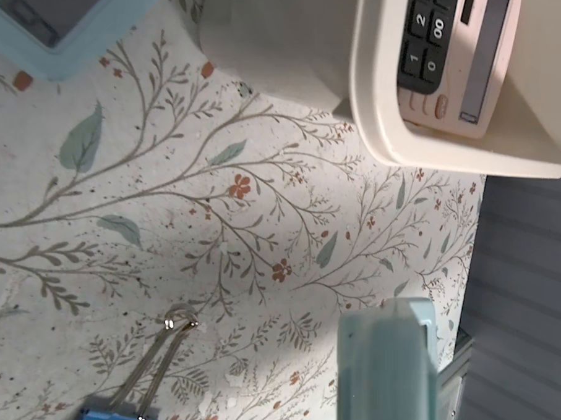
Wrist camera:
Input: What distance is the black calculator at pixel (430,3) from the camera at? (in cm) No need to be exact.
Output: 26 cm
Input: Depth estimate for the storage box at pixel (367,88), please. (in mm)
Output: 132 mm
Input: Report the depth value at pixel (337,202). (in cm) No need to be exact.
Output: 35 cm
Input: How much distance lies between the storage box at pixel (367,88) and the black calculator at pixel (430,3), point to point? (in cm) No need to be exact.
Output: 16 cm
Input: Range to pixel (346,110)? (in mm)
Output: 147 mm
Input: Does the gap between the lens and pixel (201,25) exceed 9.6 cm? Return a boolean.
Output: true
